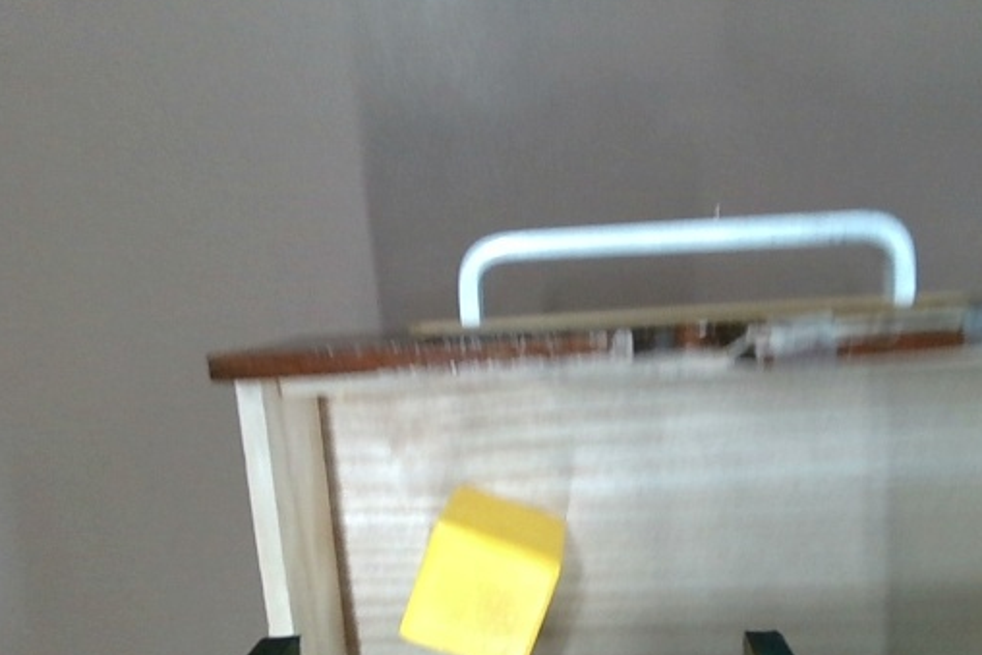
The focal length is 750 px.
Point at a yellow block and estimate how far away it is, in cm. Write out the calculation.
Pixel: (488, 574)
Opposite edges: (424, 559), (549, 601)
Span in pixels = sqrt((549 - 424)^2 + (601 - 559)^2) = 132 px
True span: about 4.8 cm
Distance = focal length * true span / span in pixels = 750 * 4.8 / 132 = 27.3 cm
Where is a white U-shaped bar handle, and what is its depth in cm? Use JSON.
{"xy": [810, 228], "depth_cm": 26.6}
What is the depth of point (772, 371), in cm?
30.7
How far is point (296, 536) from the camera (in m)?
0.28
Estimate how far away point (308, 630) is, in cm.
29.2
